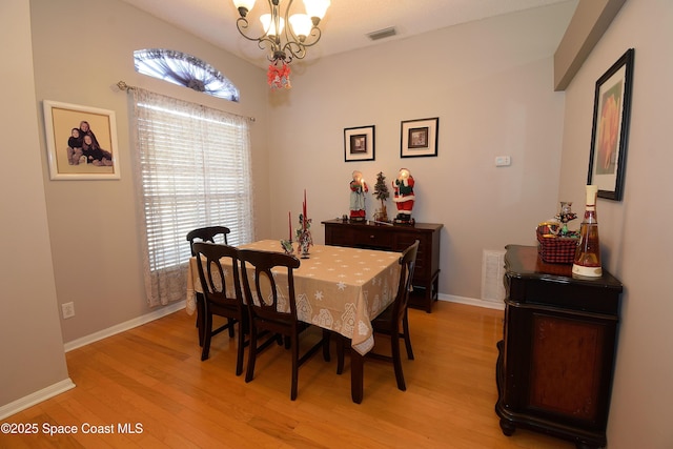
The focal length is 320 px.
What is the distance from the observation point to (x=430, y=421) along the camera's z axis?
1806 millimetres

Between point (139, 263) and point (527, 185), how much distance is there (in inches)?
151

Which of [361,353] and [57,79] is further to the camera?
[57,79]

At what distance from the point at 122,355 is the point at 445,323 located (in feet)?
9.17

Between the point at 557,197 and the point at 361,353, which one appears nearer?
the point at 361,353

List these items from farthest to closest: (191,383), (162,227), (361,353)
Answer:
(162,227) > (191,383) > (361,353)

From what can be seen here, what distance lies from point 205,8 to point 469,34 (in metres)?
2.56

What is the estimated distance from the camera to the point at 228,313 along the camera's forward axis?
2.33m

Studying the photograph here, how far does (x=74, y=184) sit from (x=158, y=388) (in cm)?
174

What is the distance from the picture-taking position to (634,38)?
1.43 m

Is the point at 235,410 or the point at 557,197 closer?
the point at 235,410

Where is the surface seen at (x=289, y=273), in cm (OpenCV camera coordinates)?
(-27, 29, 183)

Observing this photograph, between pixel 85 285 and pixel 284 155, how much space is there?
107 inches

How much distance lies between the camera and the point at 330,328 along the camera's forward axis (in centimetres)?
192

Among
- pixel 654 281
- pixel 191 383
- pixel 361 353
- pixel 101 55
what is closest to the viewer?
pixel 654 281

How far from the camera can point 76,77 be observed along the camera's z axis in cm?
252

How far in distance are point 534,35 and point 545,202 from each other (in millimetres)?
1555

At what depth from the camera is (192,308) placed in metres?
2.51

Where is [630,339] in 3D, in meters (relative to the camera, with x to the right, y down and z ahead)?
(1.23, 0.48, 1.32)

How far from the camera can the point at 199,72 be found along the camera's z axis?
358 centimetres

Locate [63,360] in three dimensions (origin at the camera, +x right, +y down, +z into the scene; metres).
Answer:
(-1.82, 0.91, 2.12)

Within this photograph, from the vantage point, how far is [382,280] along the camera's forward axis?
2080mm

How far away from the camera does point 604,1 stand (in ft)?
5.26
